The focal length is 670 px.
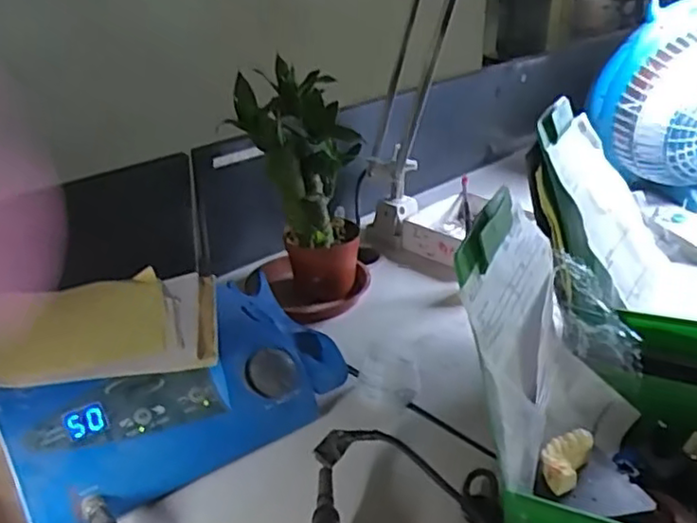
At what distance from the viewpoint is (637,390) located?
0.469 meters

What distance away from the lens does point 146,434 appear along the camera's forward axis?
461mm

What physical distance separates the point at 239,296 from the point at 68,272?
0.152 m

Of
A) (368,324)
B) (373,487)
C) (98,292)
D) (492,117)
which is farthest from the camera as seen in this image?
(492,117)

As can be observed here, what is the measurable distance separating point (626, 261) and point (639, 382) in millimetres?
125

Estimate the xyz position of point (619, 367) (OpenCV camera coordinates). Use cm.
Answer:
(19.7, 7.7, 48.5)

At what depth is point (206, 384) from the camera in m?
0.499

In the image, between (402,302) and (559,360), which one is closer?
(559,360)

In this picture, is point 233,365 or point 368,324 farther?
point 368,324

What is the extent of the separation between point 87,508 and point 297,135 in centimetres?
37.0

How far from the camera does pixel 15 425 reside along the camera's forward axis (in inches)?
17.01

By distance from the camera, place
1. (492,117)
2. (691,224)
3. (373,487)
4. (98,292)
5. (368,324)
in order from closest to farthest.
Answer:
(373,487) < (98,292) < (368,324) < (691,224) < (492,117)

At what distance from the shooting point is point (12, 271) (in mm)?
569

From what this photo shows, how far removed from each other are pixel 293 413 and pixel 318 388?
32 millimetres

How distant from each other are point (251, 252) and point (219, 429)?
13.60 inches

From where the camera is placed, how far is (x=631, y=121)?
0.862 metres

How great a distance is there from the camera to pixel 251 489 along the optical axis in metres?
0.482

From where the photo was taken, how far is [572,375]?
0.502m

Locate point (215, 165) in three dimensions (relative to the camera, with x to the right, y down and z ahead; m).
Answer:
(-0.144, -0.104, 0.721)

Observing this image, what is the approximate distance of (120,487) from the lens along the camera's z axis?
1.487ft

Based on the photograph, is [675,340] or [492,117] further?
[492,117]

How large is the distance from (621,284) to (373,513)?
0.870 ft

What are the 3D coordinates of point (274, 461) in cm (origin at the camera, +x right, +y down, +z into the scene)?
(-5.5, 14.9, 49.7)
